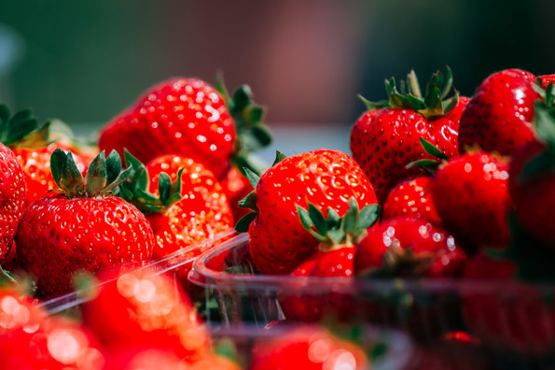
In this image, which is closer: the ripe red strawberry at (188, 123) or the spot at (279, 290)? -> spot at (279, 290)
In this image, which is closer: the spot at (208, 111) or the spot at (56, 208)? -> spot at (56, 208)
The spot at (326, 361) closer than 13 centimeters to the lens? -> No
